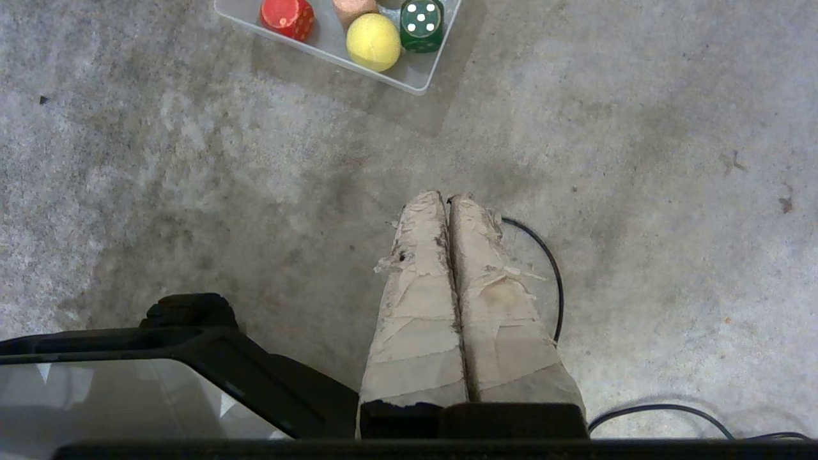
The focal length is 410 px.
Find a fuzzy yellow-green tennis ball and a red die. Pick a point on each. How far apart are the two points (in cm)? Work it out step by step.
Fuzzy yellow-green tennis ball: pixel (373, 39), depth ≈ 47.1 cm
Red die: pixel (279, 18), depth ≈ 48.8 cm
Offset across the image ≈ 11.9 cm
Depth offset = 48.8 − 47.1 = 1.7 cm
Straight-line distance = √(offset across the image² + depth offset²) = √(11.9² + 1.7²) = 12.0 cm
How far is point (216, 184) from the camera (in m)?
0.571
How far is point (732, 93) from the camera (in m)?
0.502
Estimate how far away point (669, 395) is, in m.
0.548
